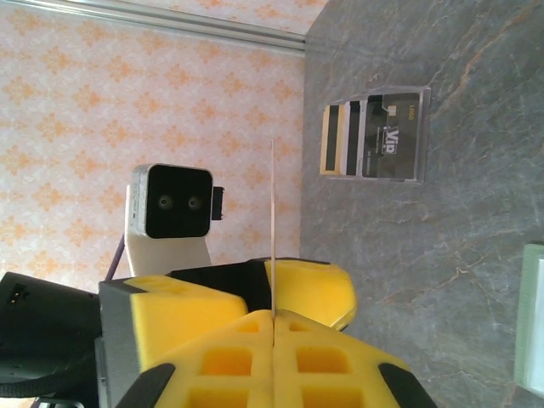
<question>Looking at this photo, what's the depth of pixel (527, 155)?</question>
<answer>248 mm</answer>
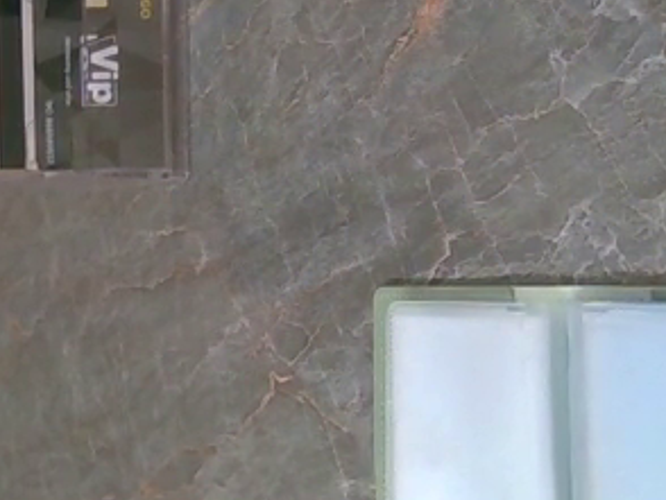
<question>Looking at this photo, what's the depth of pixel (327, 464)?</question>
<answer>319 mm</answer>
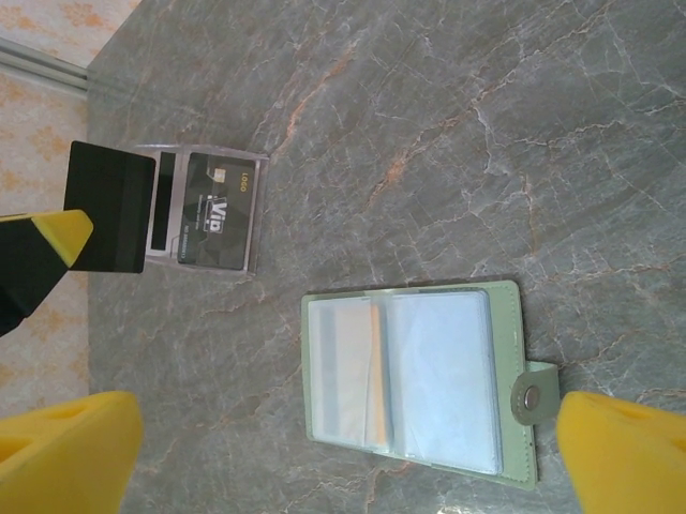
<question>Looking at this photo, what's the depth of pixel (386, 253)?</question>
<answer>273 mm</answer>
